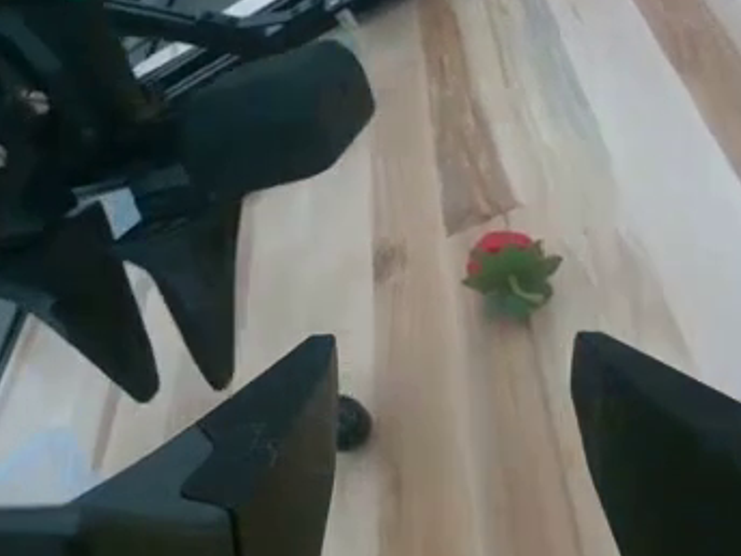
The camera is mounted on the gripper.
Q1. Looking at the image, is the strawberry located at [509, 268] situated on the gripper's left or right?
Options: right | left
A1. right

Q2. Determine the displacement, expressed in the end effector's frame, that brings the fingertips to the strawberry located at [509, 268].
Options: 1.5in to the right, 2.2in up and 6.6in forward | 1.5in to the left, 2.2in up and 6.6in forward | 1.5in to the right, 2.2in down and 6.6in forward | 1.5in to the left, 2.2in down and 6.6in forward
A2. 1.5in to the right, 2.2in down and 6.6in forward

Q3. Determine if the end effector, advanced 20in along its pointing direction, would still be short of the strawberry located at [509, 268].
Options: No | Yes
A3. No

